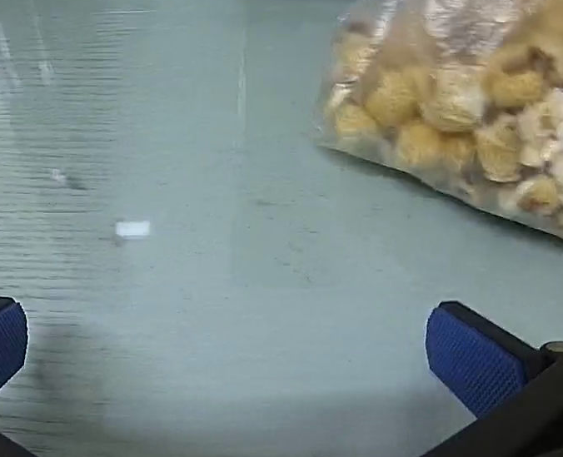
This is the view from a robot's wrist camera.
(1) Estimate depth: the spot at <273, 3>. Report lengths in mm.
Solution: 301 millimeters from the camera.
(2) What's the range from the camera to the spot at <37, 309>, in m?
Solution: I'd say 0.164 meters.
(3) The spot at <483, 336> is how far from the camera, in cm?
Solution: The depth is 11.1 centimeters.
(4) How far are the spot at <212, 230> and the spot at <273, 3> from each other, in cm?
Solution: Somewhere around 16.1 centimeters.
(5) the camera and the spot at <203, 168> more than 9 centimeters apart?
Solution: yes
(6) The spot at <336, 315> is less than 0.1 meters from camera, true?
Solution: no
